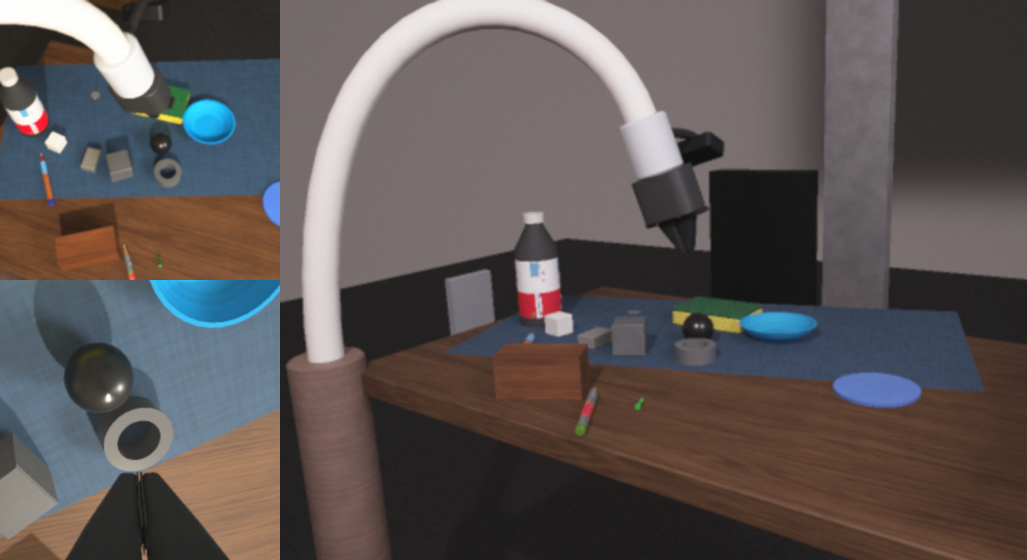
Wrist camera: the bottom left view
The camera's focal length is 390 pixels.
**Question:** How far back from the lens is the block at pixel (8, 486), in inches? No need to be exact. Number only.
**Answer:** 9

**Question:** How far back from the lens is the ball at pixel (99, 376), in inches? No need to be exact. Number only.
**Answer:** 9

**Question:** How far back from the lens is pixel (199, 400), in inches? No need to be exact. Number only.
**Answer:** 12

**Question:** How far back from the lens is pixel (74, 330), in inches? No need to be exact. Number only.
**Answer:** 9

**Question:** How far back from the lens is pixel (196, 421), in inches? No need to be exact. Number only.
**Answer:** 12

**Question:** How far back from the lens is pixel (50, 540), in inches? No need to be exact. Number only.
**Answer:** 12

